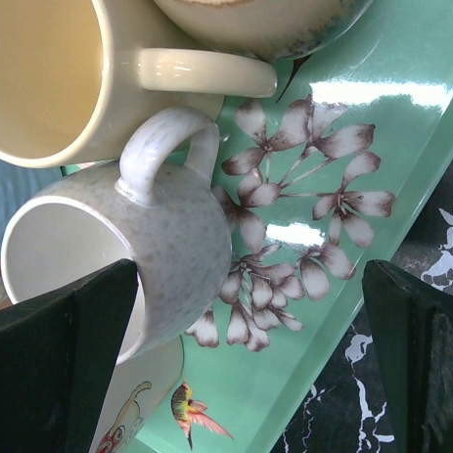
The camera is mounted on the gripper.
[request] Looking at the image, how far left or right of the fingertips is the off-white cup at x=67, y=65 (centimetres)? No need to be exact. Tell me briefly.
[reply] Should be 9 centimeters to the left.
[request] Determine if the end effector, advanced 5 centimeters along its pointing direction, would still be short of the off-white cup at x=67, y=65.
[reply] Yes
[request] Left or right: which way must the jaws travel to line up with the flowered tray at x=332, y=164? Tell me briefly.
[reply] Right, that's it.
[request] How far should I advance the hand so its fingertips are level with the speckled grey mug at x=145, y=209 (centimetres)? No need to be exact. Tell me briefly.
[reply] 2 centimeters.
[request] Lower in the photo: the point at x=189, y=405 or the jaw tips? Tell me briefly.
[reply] In the photo, the point at x=189, y=405 appears lower than the jaw tips.
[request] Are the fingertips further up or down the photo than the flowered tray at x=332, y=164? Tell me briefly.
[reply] The fingertips are further down in the photo.
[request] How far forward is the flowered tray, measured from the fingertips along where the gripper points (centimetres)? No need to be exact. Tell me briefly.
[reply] 7 centimeters.
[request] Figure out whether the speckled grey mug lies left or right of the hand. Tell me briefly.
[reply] The answer is left.
